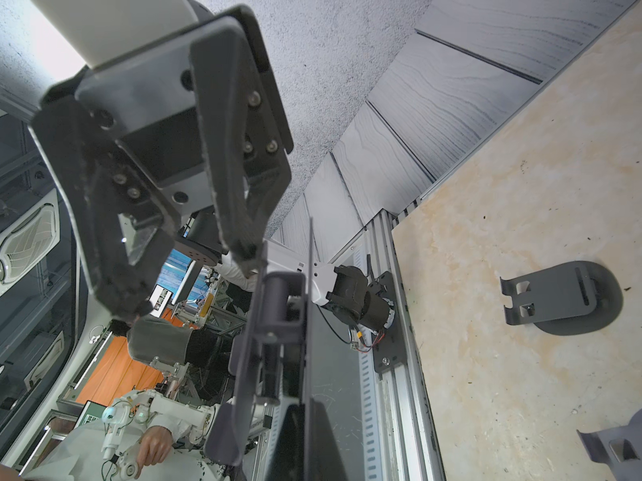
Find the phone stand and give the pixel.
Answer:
(278, 287)

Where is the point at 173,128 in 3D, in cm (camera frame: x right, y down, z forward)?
(-6.4, -4.5, 11.6)

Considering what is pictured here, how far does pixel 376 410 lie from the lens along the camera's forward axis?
0.458m

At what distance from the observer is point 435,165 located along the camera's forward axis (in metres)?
0.644

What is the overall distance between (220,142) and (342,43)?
53.5 centimetres

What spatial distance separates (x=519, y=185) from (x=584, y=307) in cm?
20.8

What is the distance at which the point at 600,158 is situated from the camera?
1.184ft

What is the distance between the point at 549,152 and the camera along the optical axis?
0.421 meters

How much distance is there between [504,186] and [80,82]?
1.727 ft

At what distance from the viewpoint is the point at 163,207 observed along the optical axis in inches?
4.90

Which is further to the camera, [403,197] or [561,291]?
[403,197]

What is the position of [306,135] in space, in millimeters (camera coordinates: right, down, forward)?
(-36, -219, 622)

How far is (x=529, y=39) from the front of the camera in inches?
19.66

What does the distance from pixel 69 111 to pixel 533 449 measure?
432 mm

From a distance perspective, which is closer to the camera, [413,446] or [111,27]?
[111,27]

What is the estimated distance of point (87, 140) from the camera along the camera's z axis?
92mm

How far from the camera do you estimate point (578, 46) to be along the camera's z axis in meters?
0.498

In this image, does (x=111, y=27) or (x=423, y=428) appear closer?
(x=111, y=27)
